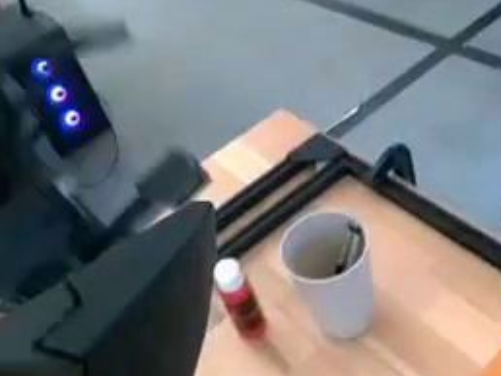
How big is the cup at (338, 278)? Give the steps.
Real size ~ 13.2 cm
Edges: (307, 215), (364, 329)
Size in pixels = sqrt((364 - 307)**2 + (329 - 215)**2) = 127 px
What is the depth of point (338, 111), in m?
2.33
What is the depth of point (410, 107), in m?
2.26
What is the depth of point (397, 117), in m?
2.23
